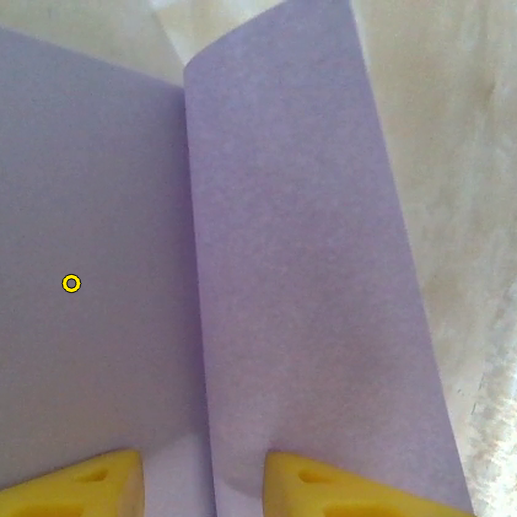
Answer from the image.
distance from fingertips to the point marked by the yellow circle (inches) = 1.8
